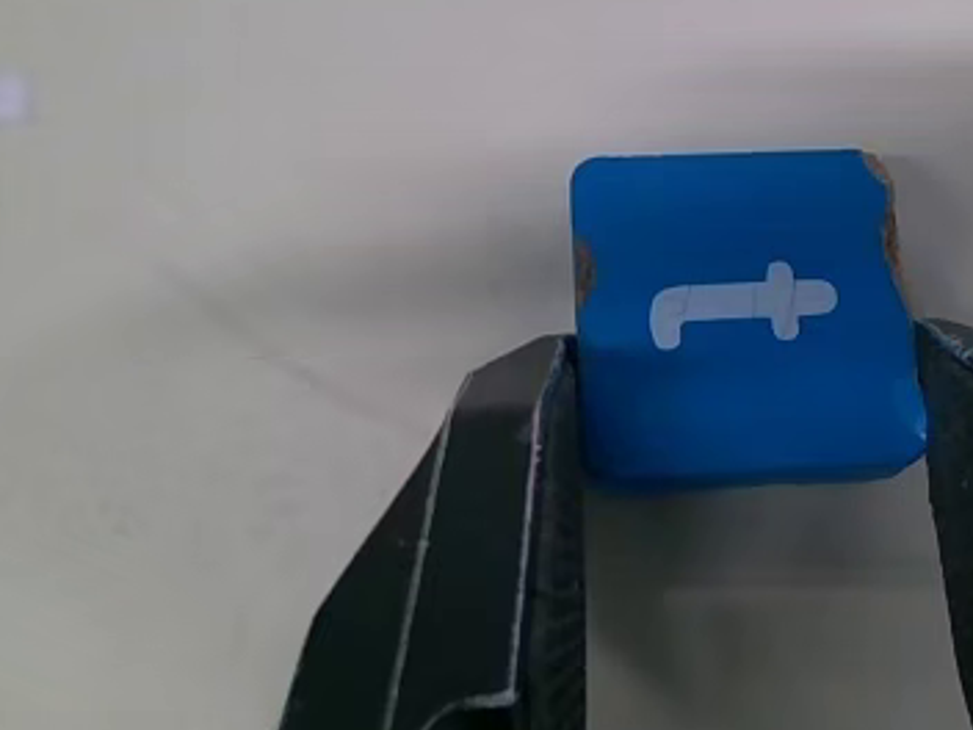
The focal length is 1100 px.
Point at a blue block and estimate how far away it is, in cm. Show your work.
Pixel: (747, 338)
Edge pixels: (579, 325), (905, 311)
Size in pixels = sqrt((905 - 579)**2 + (325 - 311)**2) = 326 px
True size ~ 2.9 cm
Distance from the camera = focal length * true size / size in pixels = 1100 * 2.9 / 326 = 9.8 cm
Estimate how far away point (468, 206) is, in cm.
11.6
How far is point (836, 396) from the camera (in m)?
0.096
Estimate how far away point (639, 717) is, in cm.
9.8
